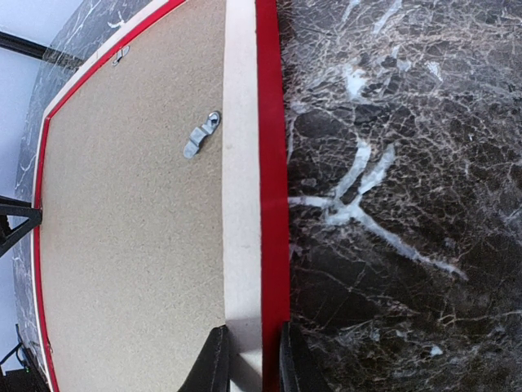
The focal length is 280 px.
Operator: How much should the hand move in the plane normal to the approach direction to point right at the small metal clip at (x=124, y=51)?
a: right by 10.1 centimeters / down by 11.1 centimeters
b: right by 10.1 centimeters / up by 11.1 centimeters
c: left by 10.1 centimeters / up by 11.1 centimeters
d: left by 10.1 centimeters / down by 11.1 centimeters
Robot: c
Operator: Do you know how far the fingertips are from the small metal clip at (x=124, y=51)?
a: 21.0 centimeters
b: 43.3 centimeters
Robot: a
